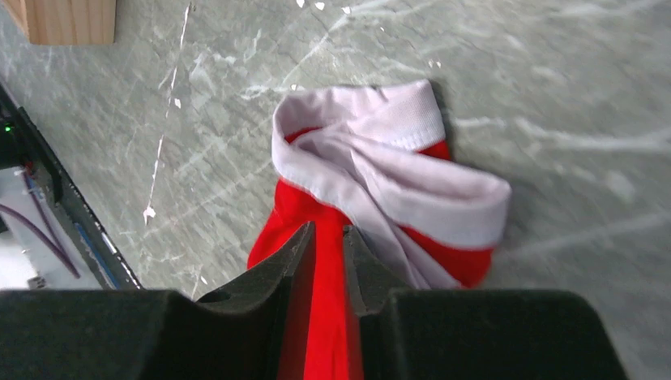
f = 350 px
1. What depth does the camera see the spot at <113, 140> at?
0.312 metres.
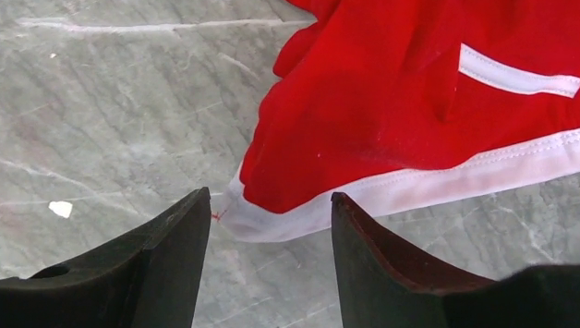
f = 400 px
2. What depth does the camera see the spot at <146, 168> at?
0.178 metres.
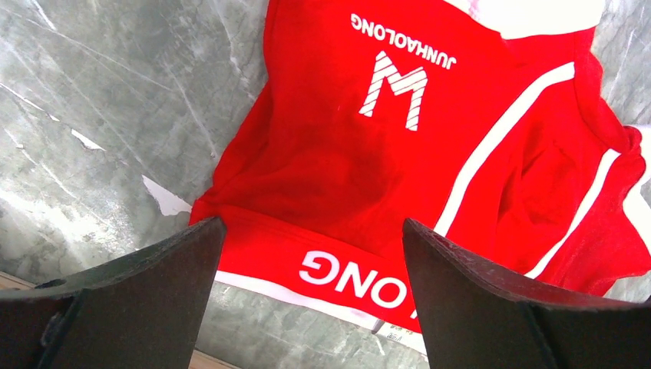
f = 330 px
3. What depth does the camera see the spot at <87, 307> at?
0.065 metres.
